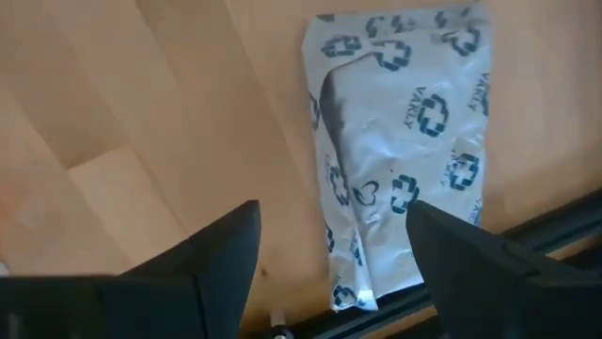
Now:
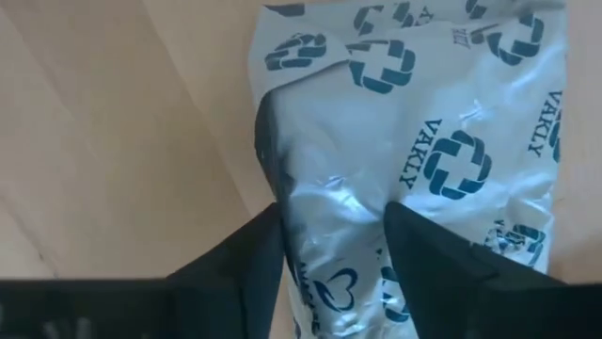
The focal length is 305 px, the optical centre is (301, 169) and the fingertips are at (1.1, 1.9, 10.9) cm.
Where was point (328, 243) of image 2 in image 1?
[362, 163]
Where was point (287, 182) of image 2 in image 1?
[339, 123]
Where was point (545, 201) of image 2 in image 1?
[477, 138]
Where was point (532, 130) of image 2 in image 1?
[471, 95]
